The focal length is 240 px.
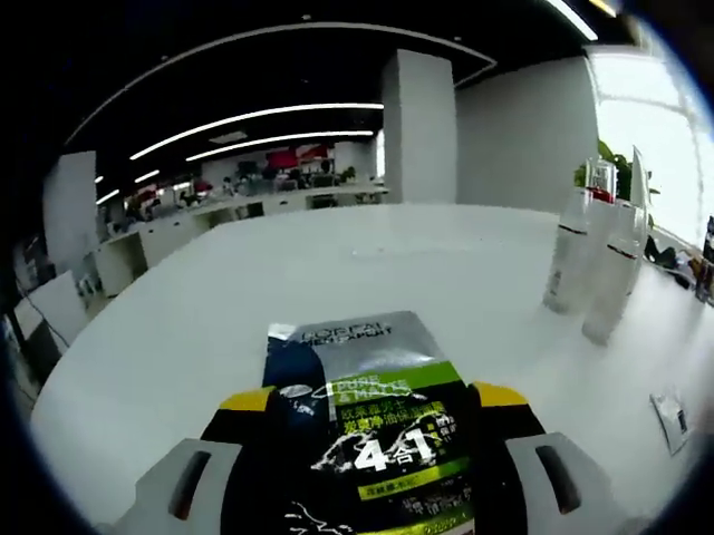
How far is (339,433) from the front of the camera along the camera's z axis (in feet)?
0.312

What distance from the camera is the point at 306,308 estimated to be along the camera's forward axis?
207 millimetres

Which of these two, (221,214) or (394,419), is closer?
(394,419)

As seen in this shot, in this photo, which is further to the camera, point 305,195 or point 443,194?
point 443,194

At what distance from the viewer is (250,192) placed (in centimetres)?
379.7

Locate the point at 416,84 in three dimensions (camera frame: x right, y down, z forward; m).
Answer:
(0.529, -2.166, 1.884)

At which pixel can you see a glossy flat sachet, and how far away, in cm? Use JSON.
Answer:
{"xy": [375, 429], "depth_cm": 9.6}

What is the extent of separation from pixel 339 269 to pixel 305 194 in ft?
6.376

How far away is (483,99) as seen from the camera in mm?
2206

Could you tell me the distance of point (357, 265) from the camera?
299 millimetres

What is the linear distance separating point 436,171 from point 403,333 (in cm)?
261.8

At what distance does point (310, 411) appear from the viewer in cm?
10.7

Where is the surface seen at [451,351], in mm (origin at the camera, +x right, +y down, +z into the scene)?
(57, 48, 150)

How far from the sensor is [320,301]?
218 millimetres

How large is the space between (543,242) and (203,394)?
62.1cm

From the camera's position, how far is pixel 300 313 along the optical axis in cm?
19.9

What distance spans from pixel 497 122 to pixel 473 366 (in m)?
3.271
